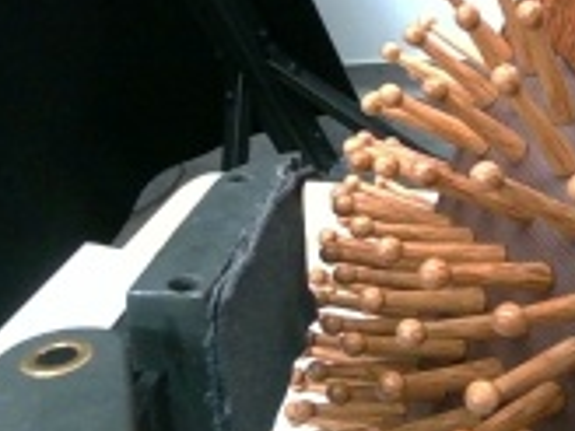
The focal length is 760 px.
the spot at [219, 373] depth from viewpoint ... 8.2 cm.
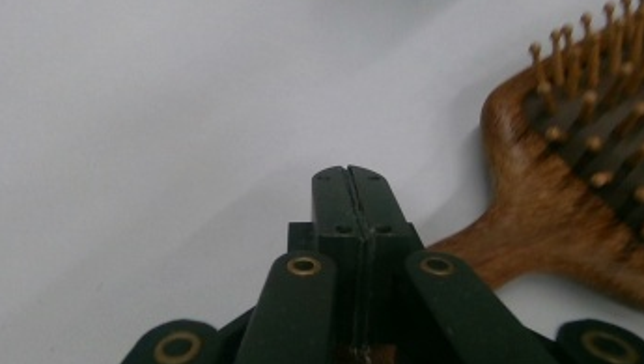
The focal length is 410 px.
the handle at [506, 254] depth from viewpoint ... 9.1 cm.
